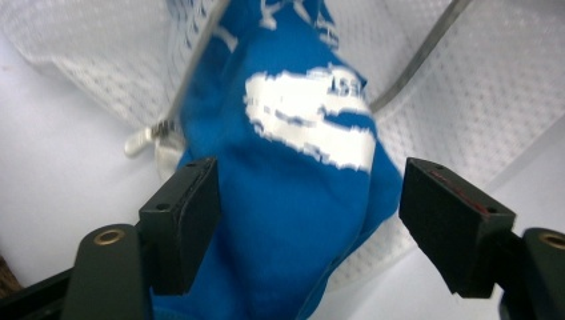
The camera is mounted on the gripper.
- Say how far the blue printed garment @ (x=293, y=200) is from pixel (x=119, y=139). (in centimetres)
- Approx. 13.5 centimetres
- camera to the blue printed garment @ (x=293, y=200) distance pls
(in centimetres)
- Approx. 8.4 centimetres
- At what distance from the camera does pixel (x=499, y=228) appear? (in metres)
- Approx. 0.064 metres
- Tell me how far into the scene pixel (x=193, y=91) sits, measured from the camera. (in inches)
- Approx. 4.6 inches
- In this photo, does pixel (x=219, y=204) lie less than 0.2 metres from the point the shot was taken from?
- Yes
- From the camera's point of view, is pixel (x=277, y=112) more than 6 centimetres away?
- Yes
